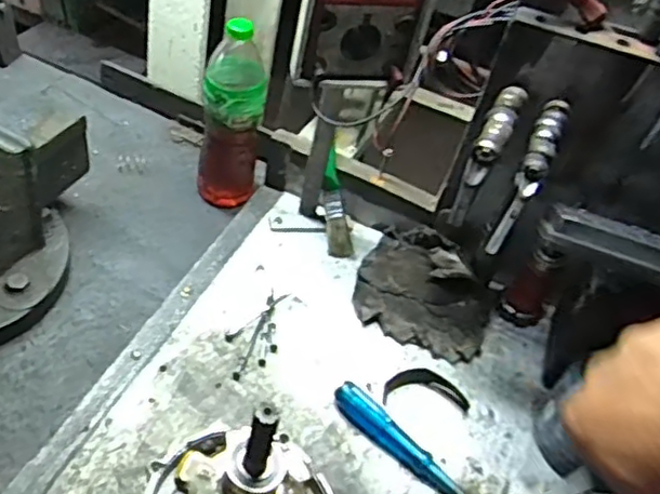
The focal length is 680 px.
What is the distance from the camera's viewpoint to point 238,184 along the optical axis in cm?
92.3

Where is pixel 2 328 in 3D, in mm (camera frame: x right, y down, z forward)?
(-353, 87, 691)

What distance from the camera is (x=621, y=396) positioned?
347 mm

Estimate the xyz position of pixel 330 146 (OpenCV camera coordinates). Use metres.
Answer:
(-0.005, -0.125, 0.825)

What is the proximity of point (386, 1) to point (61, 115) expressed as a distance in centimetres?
40.0

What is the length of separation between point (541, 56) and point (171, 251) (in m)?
0.480

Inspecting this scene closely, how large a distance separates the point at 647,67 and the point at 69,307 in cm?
62.7

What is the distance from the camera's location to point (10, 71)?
1.034m

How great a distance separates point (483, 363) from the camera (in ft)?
2.612

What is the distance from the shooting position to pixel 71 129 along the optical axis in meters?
0.765

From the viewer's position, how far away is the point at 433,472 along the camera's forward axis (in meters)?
0.684

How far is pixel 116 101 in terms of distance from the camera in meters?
1.040

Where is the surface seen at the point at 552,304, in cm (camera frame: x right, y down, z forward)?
(25.3, 6.1, 88.1)

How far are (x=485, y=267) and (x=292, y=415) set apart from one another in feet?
0.970

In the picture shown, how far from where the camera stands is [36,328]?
0.730 metres

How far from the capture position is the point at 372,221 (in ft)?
2.959

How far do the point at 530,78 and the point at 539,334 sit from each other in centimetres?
30.5

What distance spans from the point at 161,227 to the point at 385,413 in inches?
14.84
